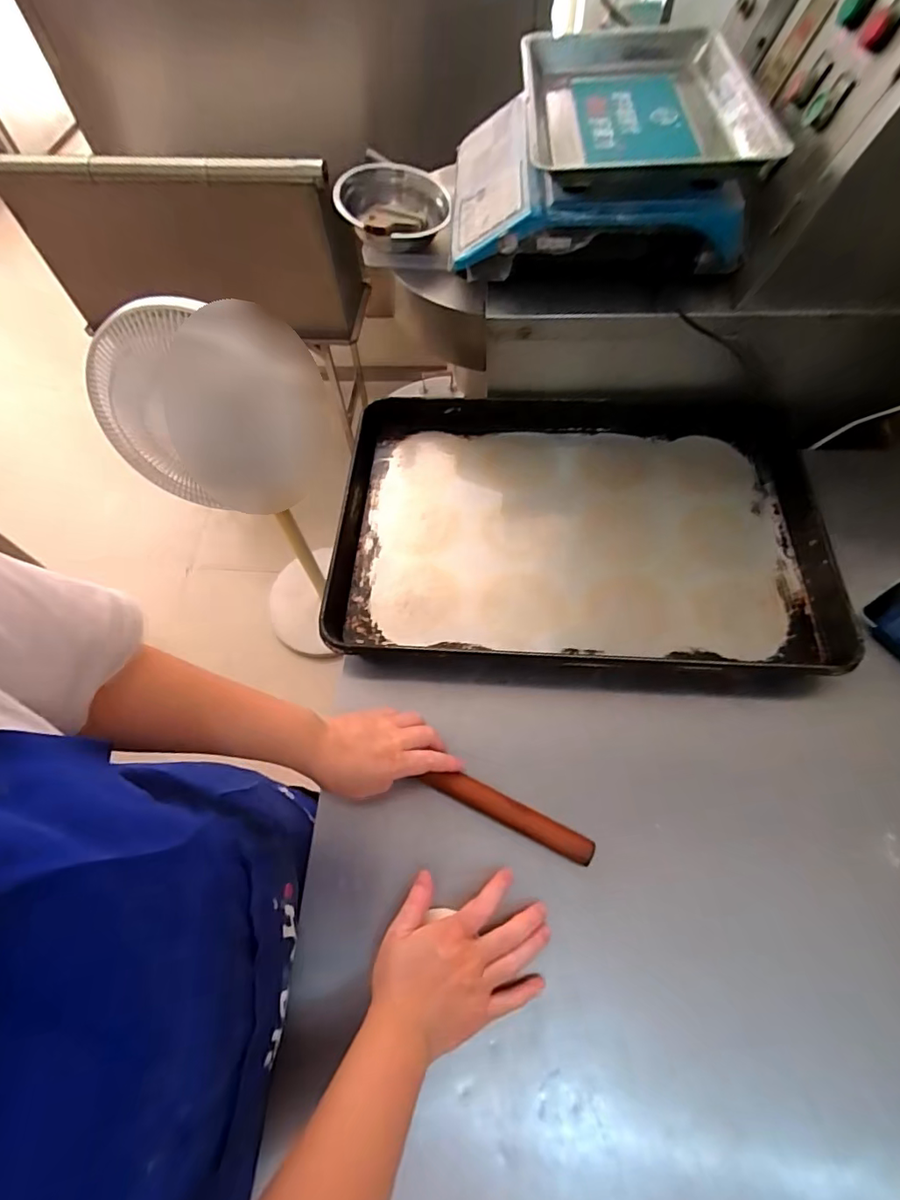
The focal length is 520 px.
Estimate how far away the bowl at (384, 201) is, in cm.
74.1
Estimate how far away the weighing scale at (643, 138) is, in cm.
67.7
